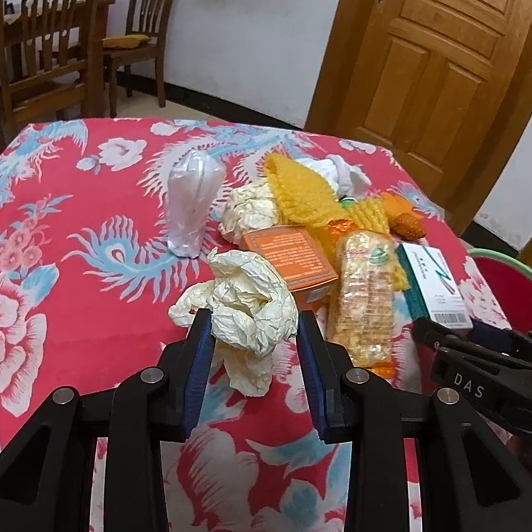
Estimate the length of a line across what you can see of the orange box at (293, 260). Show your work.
True span ≈ 5.7 cm
Edges: (264, 228), (326, 296)
Apparent span = √((326 − 264)² + (296 − 228)²) = 92 px
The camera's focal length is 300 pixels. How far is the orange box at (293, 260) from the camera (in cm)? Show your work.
Depth = focal length × true span / apparent span = 300 × 5.7 / 92 = 18.6 cm
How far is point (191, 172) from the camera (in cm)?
18.3
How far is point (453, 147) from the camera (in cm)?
128.1
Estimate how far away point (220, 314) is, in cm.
11.2
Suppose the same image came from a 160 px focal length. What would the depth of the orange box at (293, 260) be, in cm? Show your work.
Depth = focal length × true span / apparent span = 160 × 5.7 / 92 = 9.9 cm
